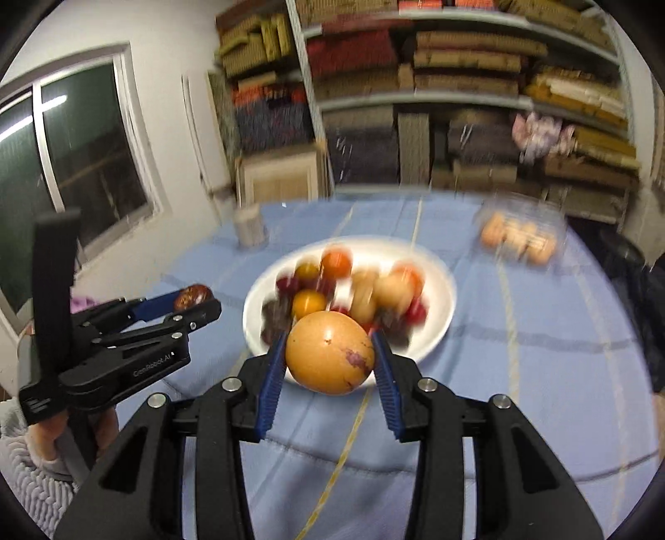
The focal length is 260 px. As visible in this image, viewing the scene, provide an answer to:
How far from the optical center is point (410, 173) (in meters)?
1.251

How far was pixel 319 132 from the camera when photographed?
128.0cm

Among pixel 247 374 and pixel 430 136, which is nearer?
pixel 247 374

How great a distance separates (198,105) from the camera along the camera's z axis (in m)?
1.168

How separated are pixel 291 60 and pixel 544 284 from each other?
1731 millimetres

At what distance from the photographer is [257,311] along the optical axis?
0.314 m

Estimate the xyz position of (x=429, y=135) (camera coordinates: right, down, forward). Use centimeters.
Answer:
(51.5, -70.4, 109.0)

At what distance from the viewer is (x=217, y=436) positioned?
0.053 meters

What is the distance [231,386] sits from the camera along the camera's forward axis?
7.4cm

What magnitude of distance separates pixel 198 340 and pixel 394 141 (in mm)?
1272

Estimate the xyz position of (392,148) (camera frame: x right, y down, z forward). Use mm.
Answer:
(337, -655, 1201)

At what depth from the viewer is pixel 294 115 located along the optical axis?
1.313 meters

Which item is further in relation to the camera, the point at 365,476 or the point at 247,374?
the point at 365,476

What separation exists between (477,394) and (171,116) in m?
1.704

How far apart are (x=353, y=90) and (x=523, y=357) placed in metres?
1.322

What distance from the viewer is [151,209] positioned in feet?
3.933

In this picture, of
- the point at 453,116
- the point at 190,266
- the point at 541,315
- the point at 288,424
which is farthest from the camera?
the point at 453,116
